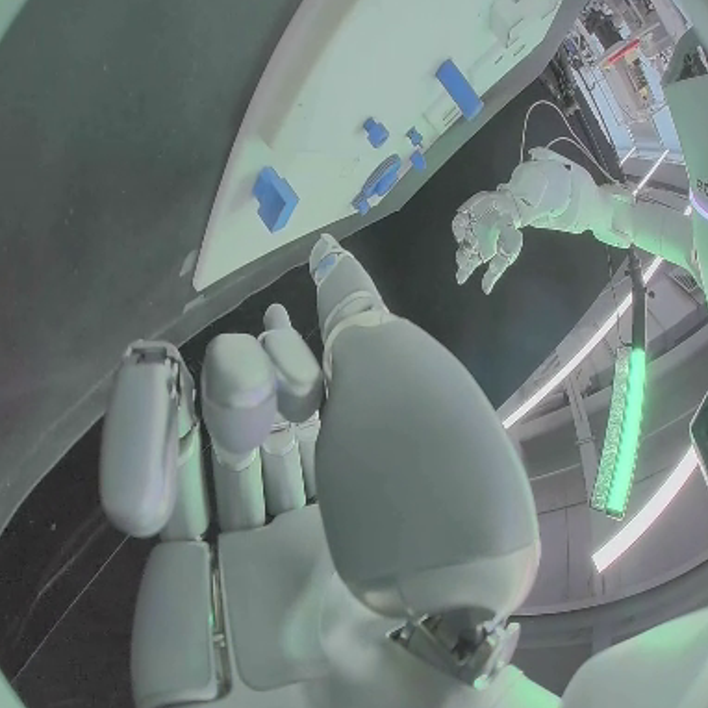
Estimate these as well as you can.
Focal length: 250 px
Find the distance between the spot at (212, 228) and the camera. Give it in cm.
12.1 cm
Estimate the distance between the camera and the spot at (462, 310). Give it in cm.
132.2 cm
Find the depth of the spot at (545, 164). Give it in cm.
27.4 cm
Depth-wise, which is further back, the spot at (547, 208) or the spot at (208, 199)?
the spot at (547, 208)
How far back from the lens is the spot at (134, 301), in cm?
10.8 cm
